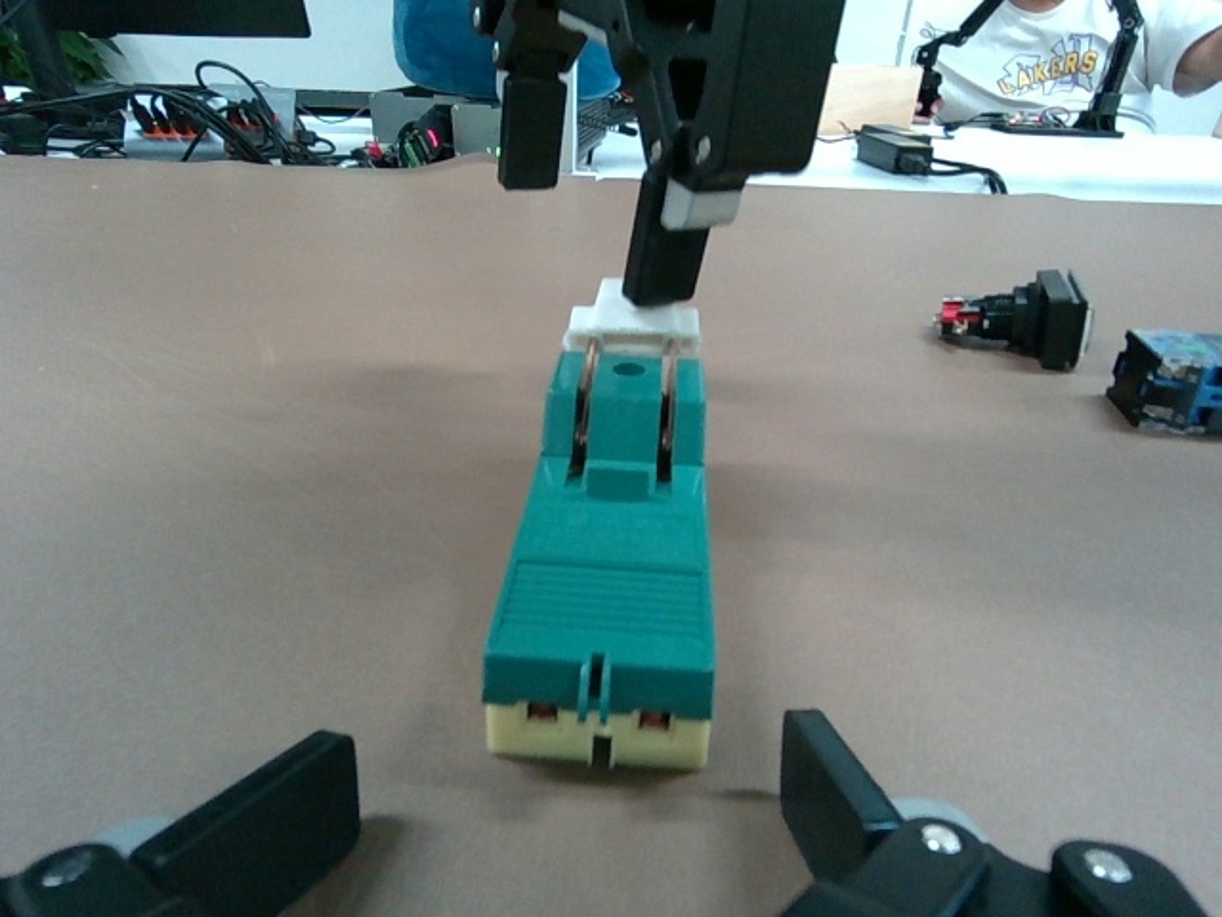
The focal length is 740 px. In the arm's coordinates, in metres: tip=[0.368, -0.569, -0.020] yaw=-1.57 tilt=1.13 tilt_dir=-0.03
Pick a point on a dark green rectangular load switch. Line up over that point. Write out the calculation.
Dark green rectangular load switch: at (608, 575)
Spot straight below the gripper: (570, 746)
Gap right in the image ≈ 0.007 m
Gap up in the image ≈ 0.008 m
Image right, in the arm's axes = (cos(yaw), sin(yaw)) = (cos(-1.57), sin(-1.57)) = (0.001, -1.000)
Image up, in the arm's axes = (-sin(yaw), cos(yaw)) = (1.000, 0.001)
Move = gap right × image right + gap up × image up = 0.007 × (0.001, -1.000) + 0.008 × (1.000, 0.001) = (0.008, -0.007) m
New position = tip + move = (0.368, -0.569) + (0.008, -0.007) = (0.376, -0.576) m
Distance to move = √(0.008² + (-0.007)²) = 0.011 m
Lined up to begin with (within 0.02 m)? 0.011 < 0.02, so yes
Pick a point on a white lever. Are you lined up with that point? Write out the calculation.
White lever: at (634, 321)
Spot straight below the gripper: (570, 746)
Gap right in the image ≈ 0.014 m
Gap up in the image ≈ 0.101 m
Image right, in the arm's axes = (cos(yaw), sin(yaw)) = (cos(-1.57), sin(-1.57)) = (0.001, -1.000)
Image up, in the arm's axes = (-sin(yaw), cos(yaw)) = (1.000, 0.001)
Move = gap right × image right + gap up × image up = 0.014 × (0.001, -1.000) + 0.101 × (1.000, 0.001) = (0.101, -0.014) m
New position = tip + move = (0.368, -0.569) + (0.101, -0.014) = (0.469, -0.583) m
Distance to move = √(0.101² + (-0.014)²) = 0.102 m
Lined up (within 0.02 m)? 0.102 ≥ 0.02, so no
